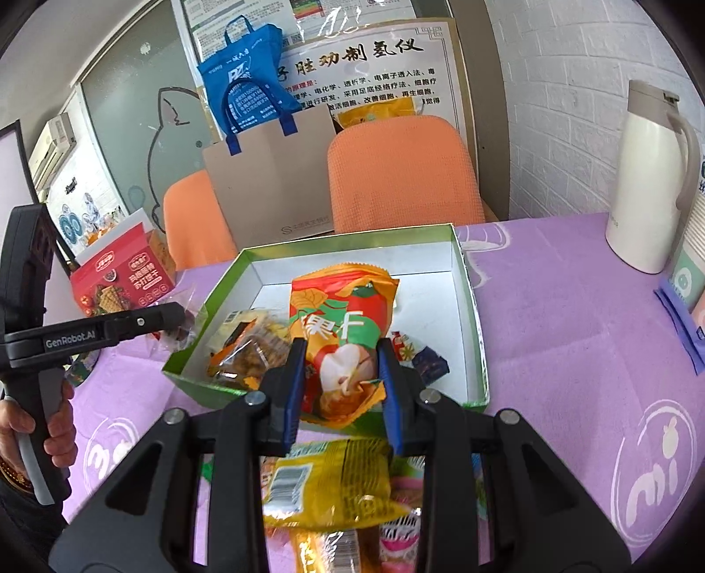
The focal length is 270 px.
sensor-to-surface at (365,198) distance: 64.2 cm.
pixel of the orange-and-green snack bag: (342,318)
